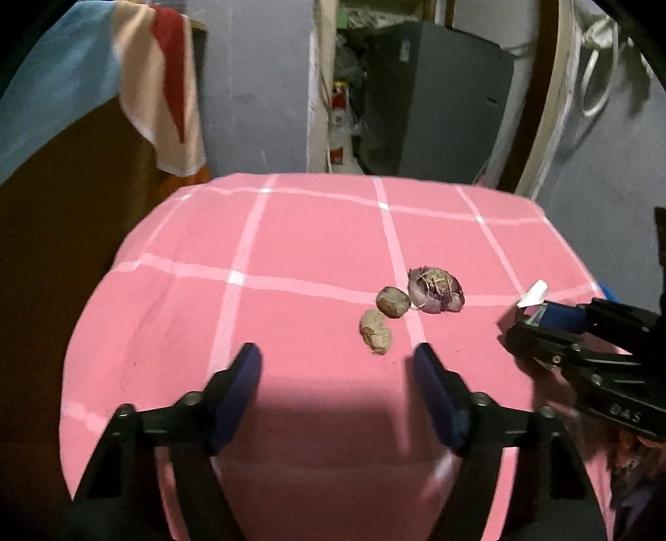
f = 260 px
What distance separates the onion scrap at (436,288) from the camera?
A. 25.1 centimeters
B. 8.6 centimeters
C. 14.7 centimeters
C
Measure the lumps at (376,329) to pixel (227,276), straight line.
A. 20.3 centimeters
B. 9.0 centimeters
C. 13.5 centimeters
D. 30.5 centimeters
B
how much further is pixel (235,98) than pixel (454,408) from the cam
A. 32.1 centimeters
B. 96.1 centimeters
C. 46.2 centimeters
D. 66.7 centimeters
A
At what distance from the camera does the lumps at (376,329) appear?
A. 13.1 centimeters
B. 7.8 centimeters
A
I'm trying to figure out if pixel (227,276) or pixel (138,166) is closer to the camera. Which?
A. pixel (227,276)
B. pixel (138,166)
A
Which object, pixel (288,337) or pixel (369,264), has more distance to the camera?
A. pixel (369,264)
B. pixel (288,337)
A
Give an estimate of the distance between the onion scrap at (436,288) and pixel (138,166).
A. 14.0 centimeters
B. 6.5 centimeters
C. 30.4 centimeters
C
